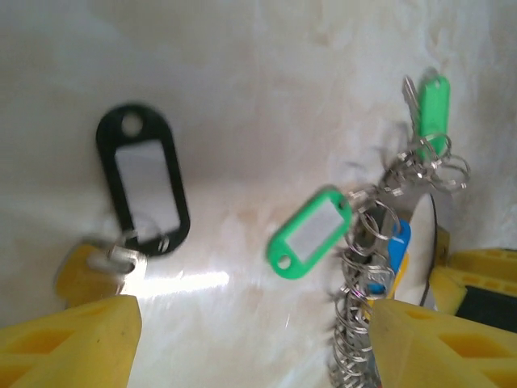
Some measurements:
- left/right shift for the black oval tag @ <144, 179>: Left: 0.035 m
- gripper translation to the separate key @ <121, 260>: Left: 0.043 m; up: 0.010 m; forward: 0.012 m
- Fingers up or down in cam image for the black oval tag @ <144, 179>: Up
